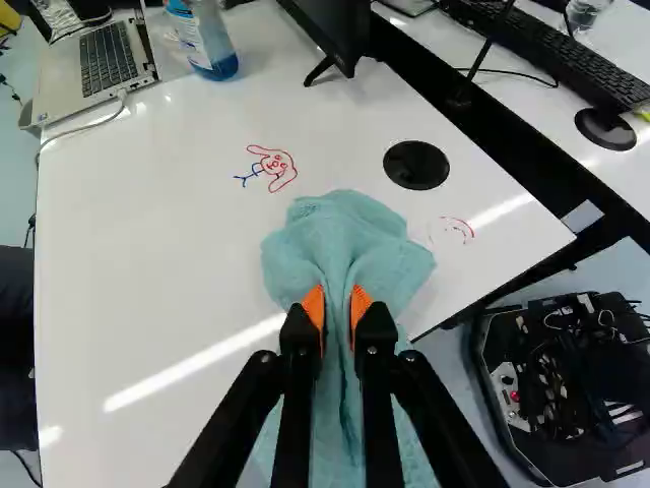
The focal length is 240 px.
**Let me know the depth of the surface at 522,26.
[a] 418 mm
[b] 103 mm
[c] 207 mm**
[a] 418 mm

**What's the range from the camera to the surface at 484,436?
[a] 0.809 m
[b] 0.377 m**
[a] 0.809 m

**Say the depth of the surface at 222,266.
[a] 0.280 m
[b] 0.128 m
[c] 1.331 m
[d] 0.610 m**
[a] 0.280 m

